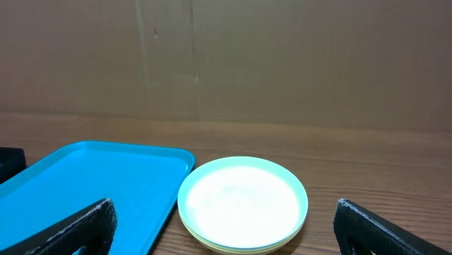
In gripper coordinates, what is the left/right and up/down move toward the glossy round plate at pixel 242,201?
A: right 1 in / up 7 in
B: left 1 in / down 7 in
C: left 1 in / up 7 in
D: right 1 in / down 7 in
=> D: right 1 in / down 7 in
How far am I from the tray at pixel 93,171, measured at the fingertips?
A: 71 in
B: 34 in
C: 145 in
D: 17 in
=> D: 17 in
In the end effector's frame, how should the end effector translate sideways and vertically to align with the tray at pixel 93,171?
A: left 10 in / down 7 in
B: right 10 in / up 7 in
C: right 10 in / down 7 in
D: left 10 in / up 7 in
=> A: left 10 in / down 7 in
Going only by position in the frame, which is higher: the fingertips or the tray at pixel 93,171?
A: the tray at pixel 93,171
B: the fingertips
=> A: the tray at pixel 93,171
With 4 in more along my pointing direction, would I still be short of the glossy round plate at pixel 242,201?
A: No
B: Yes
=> B: Yes
